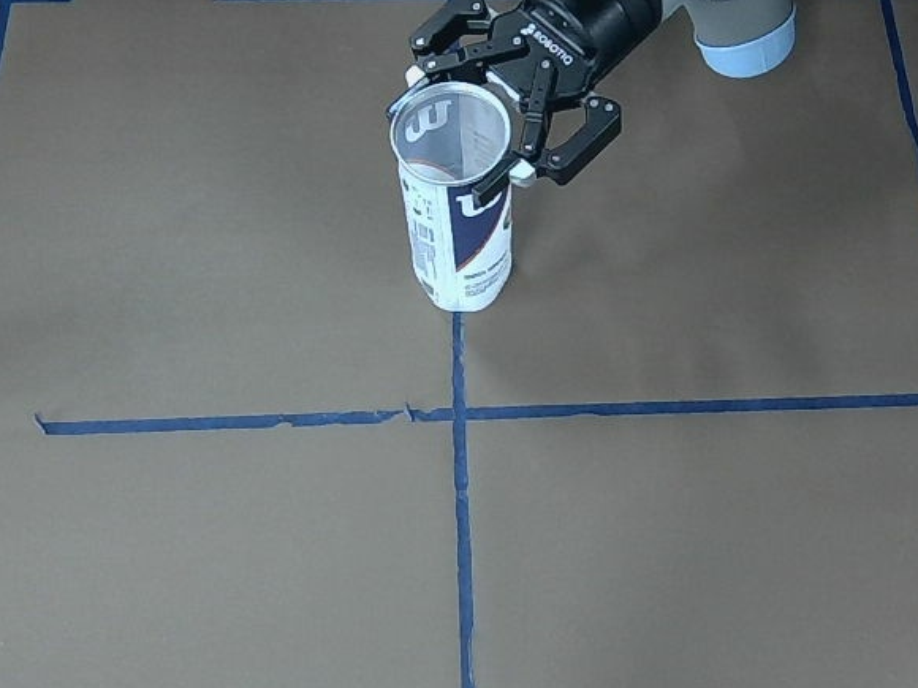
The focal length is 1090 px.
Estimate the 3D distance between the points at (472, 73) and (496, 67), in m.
0.017
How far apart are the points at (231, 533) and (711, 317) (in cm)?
40.2
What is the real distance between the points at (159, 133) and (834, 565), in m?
0.642
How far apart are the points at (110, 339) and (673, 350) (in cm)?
43.8
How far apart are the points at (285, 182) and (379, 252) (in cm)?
10.5
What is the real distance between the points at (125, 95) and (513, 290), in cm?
37.5
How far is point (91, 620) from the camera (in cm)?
75.9
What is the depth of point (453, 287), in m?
0.834
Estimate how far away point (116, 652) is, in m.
0.754
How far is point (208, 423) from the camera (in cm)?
82.3
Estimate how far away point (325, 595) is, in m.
0.776
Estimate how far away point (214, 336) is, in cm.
85.0
